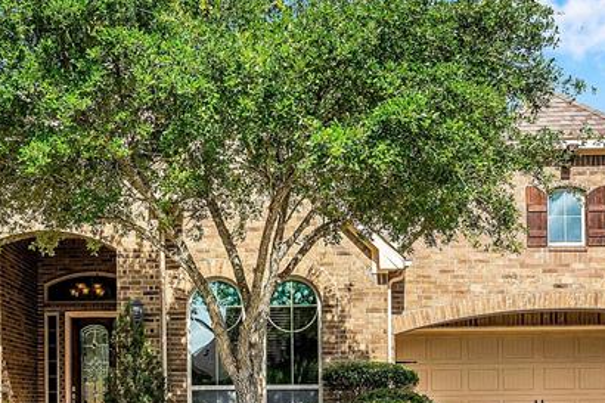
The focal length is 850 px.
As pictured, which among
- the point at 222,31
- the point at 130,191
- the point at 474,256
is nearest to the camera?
the point at 222,31

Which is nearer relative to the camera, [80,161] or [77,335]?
[80,161]

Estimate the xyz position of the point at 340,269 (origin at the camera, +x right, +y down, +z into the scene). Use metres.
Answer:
(0.56, 1.04, 12.87)

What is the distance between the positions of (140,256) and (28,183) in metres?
4.05

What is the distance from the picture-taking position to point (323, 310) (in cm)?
1278

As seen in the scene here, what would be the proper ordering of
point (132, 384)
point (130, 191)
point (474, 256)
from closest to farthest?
1. point (130, 191)
2. point (132, 384)
3. point (474, 256)

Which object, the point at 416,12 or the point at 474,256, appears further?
the point at 474,256

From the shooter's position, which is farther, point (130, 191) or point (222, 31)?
point (130, 191)

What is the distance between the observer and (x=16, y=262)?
547 inches

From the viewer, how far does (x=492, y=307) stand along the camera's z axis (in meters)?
14.2

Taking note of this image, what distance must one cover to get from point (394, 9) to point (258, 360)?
162 inches

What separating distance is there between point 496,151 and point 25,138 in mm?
4476

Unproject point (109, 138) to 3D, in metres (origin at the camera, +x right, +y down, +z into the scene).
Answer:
(-1.81, -0.58, 8.06)

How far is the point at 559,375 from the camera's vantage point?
14893 millimetres

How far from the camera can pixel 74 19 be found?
7.77 metres

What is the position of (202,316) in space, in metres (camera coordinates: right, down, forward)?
(-1.51, 1.74, 12.71)

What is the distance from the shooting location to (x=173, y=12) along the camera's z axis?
7.73 meters

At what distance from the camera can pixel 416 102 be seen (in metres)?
7.10

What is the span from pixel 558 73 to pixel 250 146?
12.2 feet

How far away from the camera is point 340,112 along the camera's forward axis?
782 centimetres

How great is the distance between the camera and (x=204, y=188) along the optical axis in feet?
26.4

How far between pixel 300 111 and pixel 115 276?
7726 millimetres

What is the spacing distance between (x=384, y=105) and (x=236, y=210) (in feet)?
12.6
